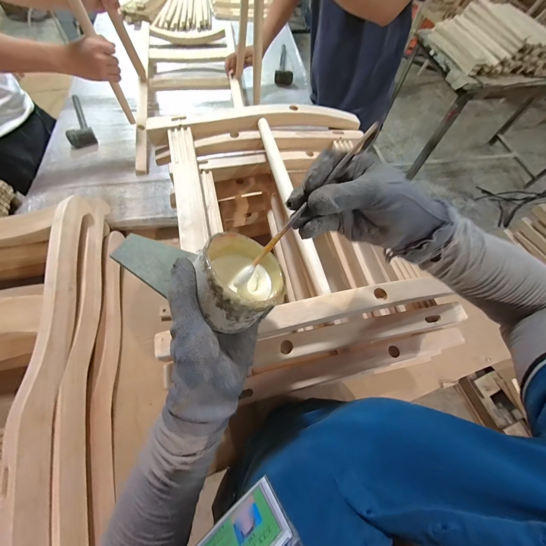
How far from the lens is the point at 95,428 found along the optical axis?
1.707ft

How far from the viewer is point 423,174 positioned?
6.888 feet

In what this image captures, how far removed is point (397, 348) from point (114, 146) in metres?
1.063

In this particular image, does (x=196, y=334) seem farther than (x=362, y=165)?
No

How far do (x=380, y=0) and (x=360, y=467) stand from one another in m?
0.982

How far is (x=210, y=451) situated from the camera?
0.231m

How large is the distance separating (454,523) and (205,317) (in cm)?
21.6

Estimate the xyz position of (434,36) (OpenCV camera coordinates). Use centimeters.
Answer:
(90.8, -133.4, 141.0)

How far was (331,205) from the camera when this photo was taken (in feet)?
0.677

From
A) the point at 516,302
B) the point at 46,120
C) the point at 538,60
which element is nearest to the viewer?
the point at 516,302

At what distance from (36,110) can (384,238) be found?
136.0 centimetres

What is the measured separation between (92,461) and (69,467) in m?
0.062

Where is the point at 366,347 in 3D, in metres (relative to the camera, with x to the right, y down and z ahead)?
(0.137, 0.109, 0.368)

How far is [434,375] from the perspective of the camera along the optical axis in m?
0.651

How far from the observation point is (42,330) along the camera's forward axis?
470mm

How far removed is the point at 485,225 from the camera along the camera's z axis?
201.4 cm

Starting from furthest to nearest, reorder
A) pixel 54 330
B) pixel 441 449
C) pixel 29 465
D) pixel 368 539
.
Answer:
pixel 54 330, pixel 29 465, pixel 441 449, pixel 368 539

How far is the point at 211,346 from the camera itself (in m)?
0.205

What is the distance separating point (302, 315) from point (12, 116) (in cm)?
116.4

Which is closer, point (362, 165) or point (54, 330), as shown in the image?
point (362, 165)

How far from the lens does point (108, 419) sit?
555 millimetres

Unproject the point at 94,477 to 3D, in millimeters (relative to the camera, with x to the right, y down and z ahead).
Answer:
(-349, 401, 489)

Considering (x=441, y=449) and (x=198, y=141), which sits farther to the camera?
(x=198, y=141)
